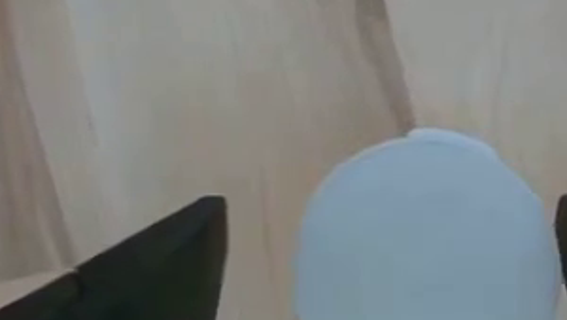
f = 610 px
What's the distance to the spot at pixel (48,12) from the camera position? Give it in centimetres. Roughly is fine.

18

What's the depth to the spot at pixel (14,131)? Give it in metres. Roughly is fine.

0.18

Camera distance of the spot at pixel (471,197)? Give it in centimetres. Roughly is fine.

10

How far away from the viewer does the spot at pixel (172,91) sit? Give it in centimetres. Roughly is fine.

17

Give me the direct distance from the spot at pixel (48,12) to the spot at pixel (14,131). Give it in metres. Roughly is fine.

0.04

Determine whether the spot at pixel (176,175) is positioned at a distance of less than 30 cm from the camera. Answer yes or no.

yes

